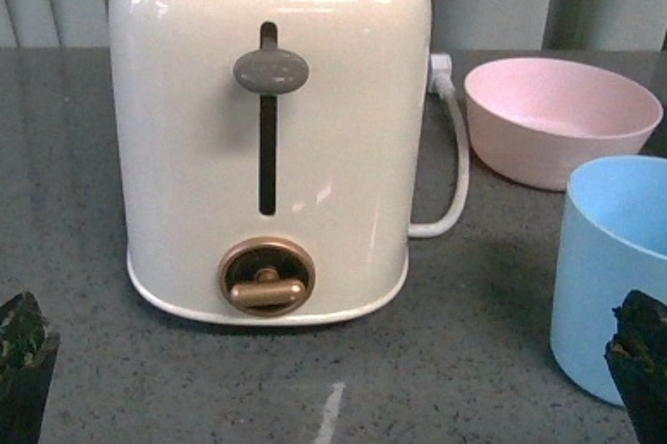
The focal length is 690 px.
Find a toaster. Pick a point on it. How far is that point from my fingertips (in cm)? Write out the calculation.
Where the fingertips would meet: pixel (325, 282), depth ~ 10.2 cm
Toaster: pixel (269, 62), depth ~ 22.2 cm
Forward = object depth - fingertip depth = 22.2 - 10.2 = 12.0 cm
Right of the fingertips ~ -0.6 cm
Down from the fingertips ~ -4.9 cm
Distance = sqrt(forward**2 + right**2 + down**2) = sqrt(12.0**2 + (-0.6)**2 + (-4.9)**2) = 13.0 cm
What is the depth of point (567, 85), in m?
0.48
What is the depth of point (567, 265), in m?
0.27
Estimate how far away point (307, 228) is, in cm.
27.2
